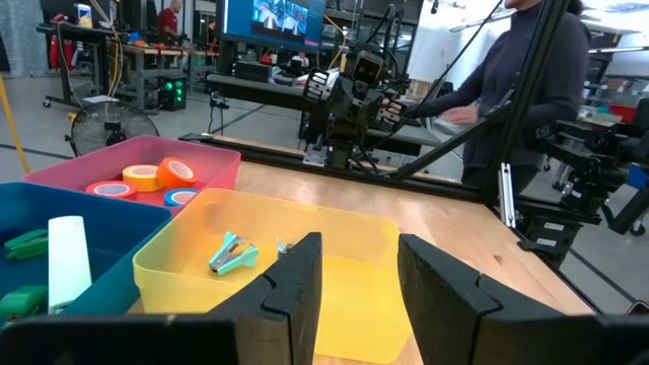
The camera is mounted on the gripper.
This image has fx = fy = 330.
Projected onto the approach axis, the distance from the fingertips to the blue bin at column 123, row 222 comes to 9.0 inches.
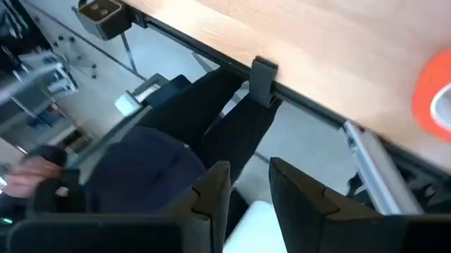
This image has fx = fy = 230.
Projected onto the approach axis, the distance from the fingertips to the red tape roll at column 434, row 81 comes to 1.4 inches.
